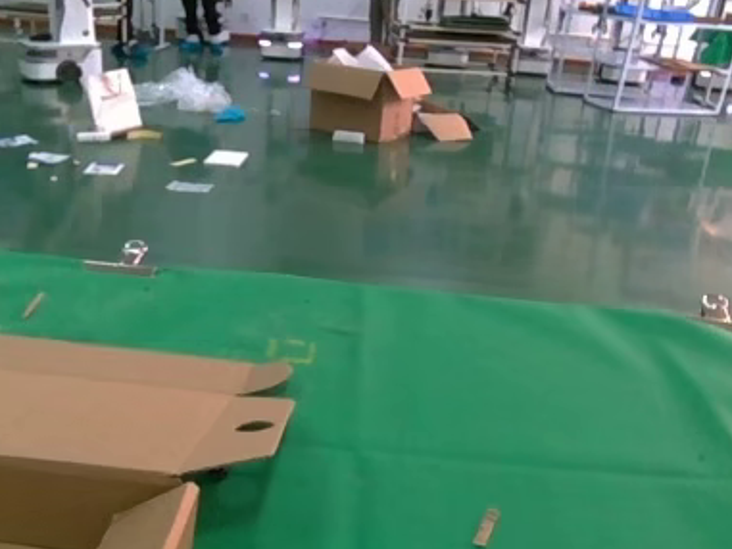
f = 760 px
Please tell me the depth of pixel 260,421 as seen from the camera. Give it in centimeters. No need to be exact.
48 cm
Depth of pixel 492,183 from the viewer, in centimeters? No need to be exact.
364 cm
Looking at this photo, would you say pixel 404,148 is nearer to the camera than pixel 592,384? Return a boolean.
false
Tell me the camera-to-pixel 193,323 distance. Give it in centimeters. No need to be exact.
66 cm
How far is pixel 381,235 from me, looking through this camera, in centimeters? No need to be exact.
298 cm
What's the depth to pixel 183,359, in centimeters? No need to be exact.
60 cm
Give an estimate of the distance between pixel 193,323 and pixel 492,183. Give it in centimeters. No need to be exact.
310 cm
